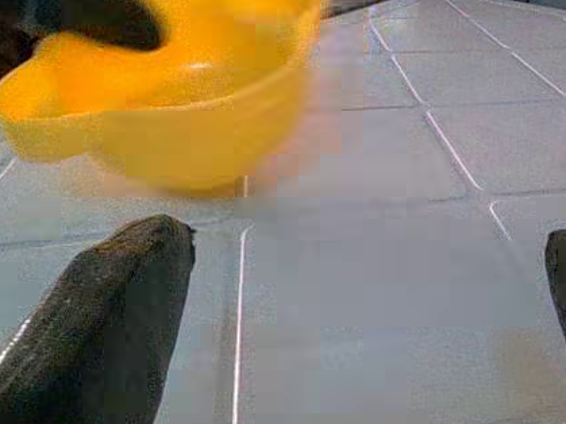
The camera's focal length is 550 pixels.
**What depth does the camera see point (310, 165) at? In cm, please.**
25.8

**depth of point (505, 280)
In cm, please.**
19.3

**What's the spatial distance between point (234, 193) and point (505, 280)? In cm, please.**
11.5

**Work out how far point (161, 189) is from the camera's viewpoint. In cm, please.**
23.6

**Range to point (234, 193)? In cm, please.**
23.5

